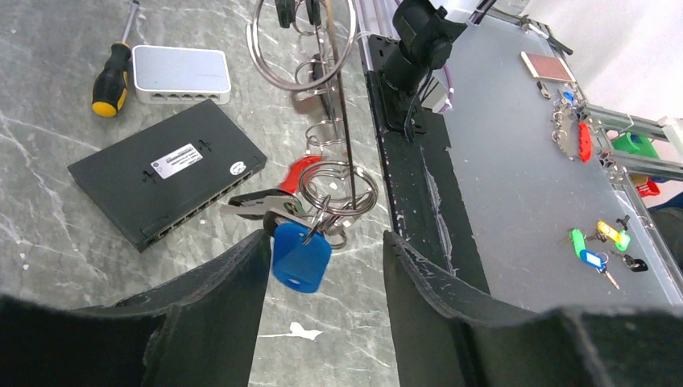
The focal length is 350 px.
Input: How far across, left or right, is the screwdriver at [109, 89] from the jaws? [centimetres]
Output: Left 24 centimetres.
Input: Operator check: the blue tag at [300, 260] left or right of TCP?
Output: Left.
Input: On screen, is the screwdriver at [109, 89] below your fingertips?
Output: No.
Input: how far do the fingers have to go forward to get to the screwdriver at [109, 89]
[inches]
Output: ~9 inches.
